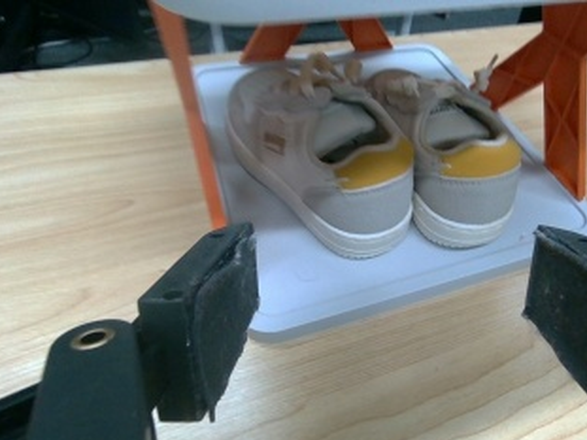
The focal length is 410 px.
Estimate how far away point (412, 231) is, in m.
0.256
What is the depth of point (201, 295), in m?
0.070
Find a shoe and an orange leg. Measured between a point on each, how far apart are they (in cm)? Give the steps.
Shoe: at (321, 146), depth ≈ 21.9 cm
Orange leg: at (582, 25), depth ≈ 25.2 cm
Gap in the image plane ≈ 17.9 cm
Depth gap = 25.2 − 21.9 = 3.3 cm
Distance = √(gap in the image plane² + depth gap²) = √(17.9² + 3.3²) = 18.2 cm
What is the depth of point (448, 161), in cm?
21.1
